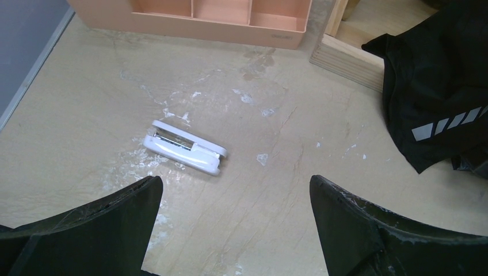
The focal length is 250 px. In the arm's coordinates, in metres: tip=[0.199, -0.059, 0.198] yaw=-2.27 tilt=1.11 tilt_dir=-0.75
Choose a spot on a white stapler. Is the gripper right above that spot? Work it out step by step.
White stapler: pixel (175, 144)
Where the gripper would land: (224, 197)
Error right in the image: about -0.065 m
Error up in the image: about 0.064 m
Image right, in the arm's axes = (cos(yaw), sin(yaw)) = (cos(-2.27), sin(-2.27)) = (-0.644, -0.765)
Image up, in the arm's axes = (-sin(yaw), cos(yaw)) = (0.765, -0.644)
Move = error right * image right + error up * image up = -0.065 * (-0.644, -0.765) + 0.064 * (0.765, -0.644) = (0.091, 0.009) m
Target = tip + move = (0.199, -0.059) + (0.091, 0.009) = (0.290, -0.050) m
Distance to move = sqrt(0.091^2 + 0.009^2) = 0.091 m
Lined up (within 0.02 m)? 0.091 >= 0.02, so no
